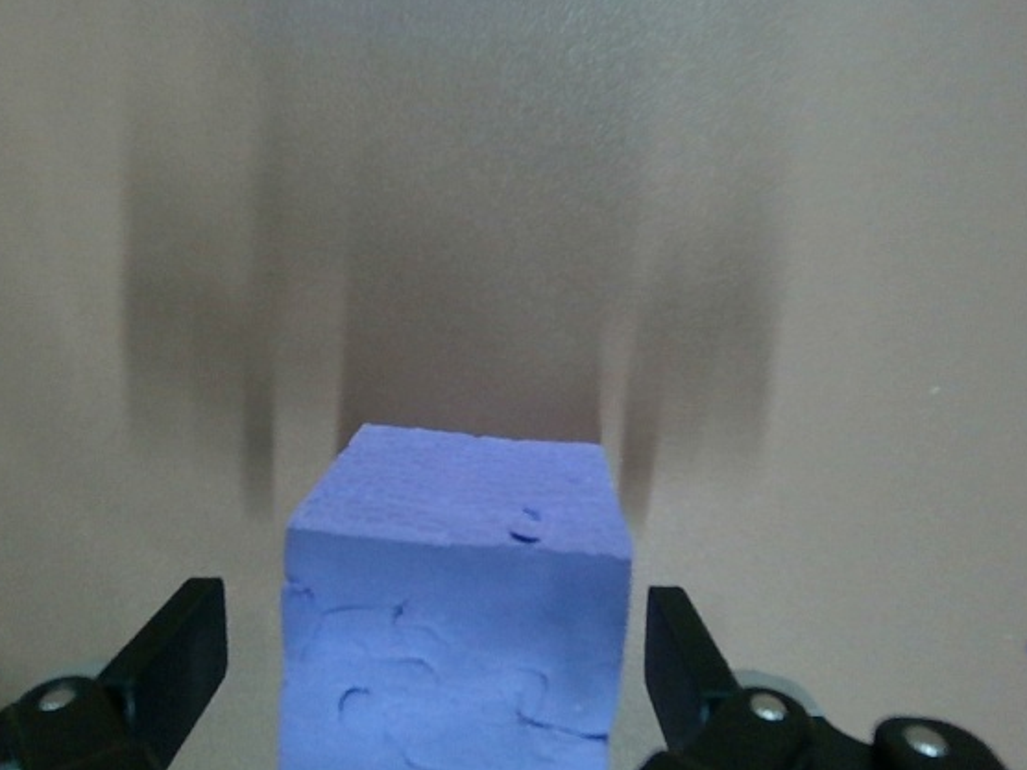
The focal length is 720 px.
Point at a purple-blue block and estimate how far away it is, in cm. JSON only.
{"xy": [459, 564], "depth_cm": 11.9}
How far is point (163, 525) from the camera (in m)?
0.186
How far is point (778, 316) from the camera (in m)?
0.169
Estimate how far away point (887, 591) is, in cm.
17.9
